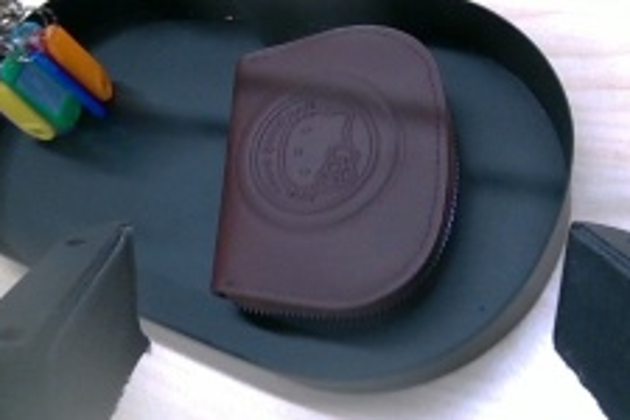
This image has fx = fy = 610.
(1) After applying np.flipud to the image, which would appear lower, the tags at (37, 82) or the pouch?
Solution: the tags
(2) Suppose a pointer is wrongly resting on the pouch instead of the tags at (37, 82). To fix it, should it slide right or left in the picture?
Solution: left
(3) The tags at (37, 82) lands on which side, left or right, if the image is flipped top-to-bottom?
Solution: left
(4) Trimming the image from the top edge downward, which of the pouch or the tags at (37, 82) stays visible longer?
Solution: the pouch
